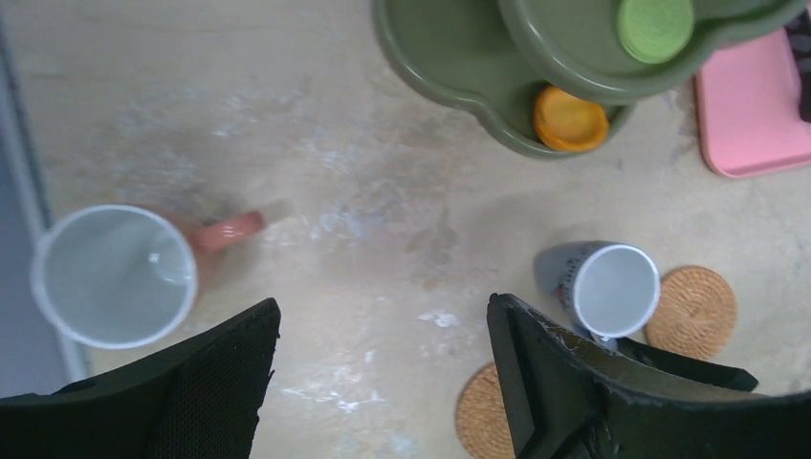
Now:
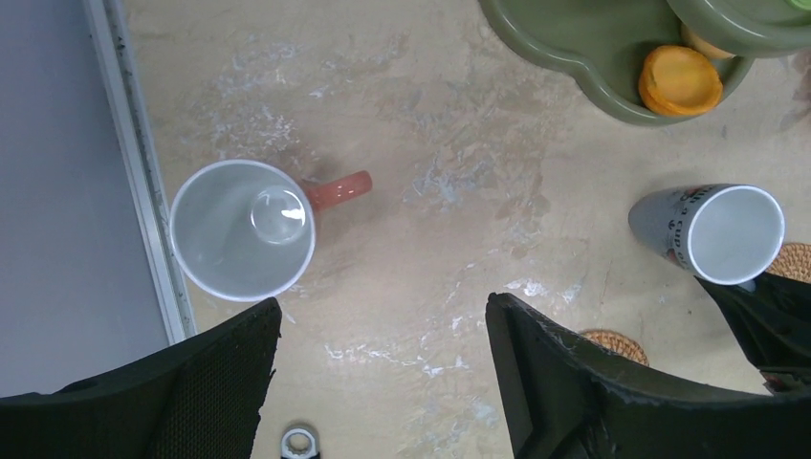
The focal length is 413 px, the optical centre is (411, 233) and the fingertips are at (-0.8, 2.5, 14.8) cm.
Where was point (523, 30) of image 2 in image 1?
[423, 71]
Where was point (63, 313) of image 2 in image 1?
out of view
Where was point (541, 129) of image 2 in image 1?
[446, 164]
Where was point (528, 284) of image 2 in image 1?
[440, 315]
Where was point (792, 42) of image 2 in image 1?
[643, 91]
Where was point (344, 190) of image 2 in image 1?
[235, 231]
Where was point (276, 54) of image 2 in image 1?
[178, 94]
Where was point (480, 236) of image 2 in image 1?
[390, 269]
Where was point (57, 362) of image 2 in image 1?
out of view
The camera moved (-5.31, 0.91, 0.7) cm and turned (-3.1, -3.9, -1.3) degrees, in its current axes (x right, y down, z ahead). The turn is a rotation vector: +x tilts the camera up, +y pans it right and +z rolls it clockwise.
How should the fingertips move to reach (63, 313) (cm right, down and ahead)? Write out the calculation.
Match in image 1: out of view, so can't triangulate
Depth ≈ 27.4 cm
Right of the camera ≈ -23.5 cm
Down from the camera ≈ 5.4 cm
From the fingertips = (right, down, depth) - fingertips = (-23.5, 5.4, 27.4) - (-0.8, 2.5, 14.8) = (-22.7, 2.9, 12.6) cm
Between the fingers? no
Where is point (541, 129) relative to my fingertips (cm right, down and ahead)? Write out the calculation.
Match in image 1: (446, 164)
Lens distortion: small
Without the rotation = (446, 164) rotated by (3.1, 3.9, 1.3) degrees = (477, 141)
Shift in x = 477 - 541 = -64 px
Pixels from centre = 477 - 411 = 66 px
Depth = (focal length · move right - pixels from centre · move ahead) / shift = (413 · (-5.31) - 66 · 0.7) / (-64) = (-2193.03 - 46.2) / (-64) = -2239.23 / (-64) = 35.0 cm
Right of the camera = (x - centre x) · depth / focal length = (541 - 411) · 35.0 / 413 = 11.0 cm
Down from the camera = (y - centre y) · depth / focal length = (129 - 233) · 35.0 / 413 = -8.8 cm
From the fingertips = (right, down, depth) - fingertips = (11.0, -8.8, 35.0) - (-0.8, 2.5, 14.8) = (11.8, -11.3, 20.2) cm
Between the fingers? no
